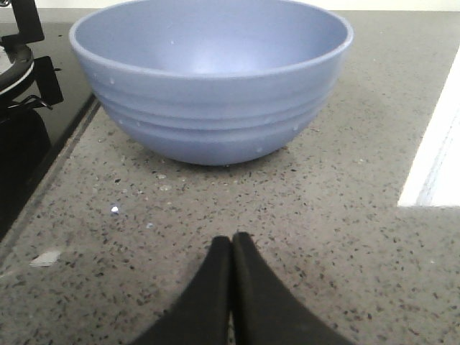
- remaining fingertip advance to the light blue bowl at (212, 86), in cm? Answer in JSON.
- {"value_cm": 4.3}
